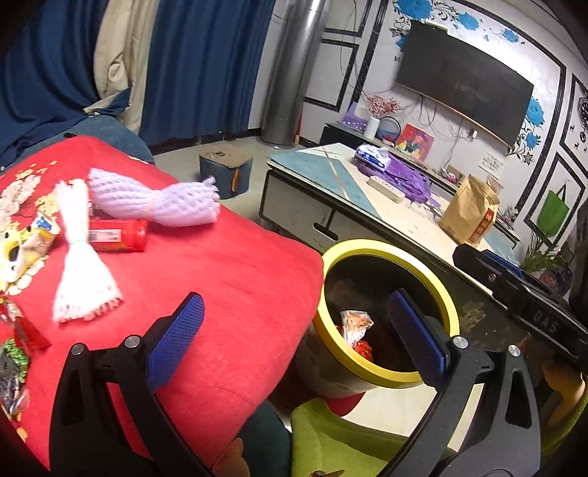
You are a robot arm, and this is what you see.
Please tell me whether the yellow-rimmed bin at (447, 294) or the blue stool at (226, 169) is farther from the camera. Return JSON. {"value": "blue stool"}
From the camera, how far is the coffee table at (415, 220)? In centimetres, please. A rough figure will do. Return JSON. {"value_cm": 74}
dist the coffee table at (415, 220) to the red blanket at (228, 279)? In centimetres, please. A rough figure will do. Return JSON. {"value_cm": 75}
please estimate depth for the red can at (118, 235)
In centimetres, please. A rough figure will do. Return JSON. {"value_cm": 17}
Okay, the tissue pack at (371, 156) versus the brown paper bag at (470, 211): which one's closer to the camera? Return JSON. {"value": "brown paper bag"}
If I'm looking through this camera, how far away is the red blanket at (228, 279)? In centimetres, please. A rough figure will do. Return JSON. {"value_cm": 19}
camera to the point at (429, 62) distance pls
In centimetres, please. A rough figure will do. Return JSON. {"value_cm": 127}
